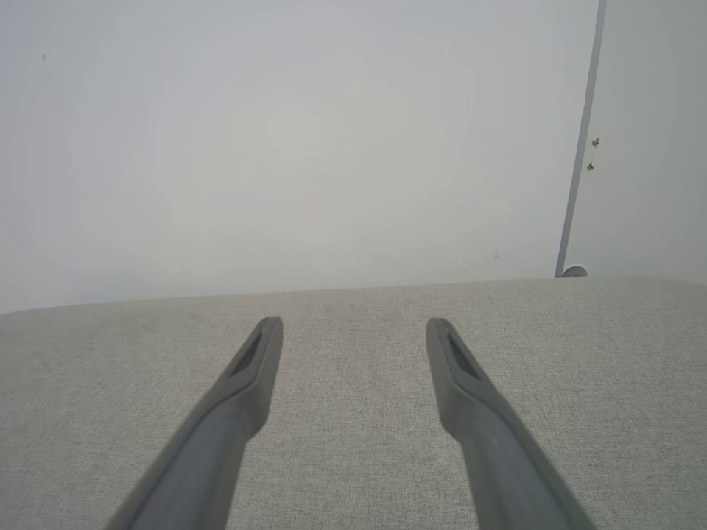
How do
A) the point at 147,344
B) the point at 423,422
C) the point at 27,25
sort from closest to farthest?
the point at 423,422 < the point at 147,344 < the point at 27,25

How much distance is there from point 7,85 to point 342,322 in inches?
25.15

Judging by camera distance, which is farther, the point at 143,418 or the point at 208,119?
the point at 208,119

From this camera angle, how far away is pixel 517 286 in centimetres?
43.3

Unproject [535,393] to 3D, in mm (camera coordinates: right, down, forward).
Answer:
(140, 99, 281)

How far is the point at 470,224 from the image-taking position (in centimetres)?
59.0

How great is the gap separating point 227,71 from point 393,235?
346mm

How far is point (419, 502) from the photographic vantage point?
21.9 cm

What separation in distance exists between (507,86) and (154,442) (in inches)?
22.41

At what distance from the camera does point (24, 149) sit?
22.97 inches

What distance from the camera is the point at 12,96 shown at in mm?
544

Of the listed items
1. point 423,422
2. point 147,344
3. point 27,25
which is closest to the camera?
point 423,422

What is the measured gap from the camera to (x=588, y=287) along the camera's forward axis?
0.417 meters

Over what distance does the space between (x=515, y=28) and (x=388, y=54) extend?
6.44 inches

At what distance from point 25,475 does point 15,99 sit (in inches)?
22.73

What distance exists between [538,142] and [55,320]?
72.8 centimetres

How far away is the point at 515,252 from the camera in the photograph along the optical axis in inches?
23.91

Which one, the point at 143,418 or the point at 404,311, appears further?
the point at 404,311

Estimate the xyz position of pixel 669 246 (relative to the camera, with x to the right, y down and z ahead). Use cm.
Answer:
(55.4, -3.3, 63.3)

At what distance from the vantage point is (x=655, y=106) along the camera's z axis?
537 millimetres

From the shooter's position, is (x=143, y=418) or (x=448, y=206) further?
(x=448, y=206)

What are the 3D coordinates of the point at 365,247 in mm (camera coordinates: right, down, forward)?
(21, -29, 620)

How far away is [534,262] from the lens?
612mm
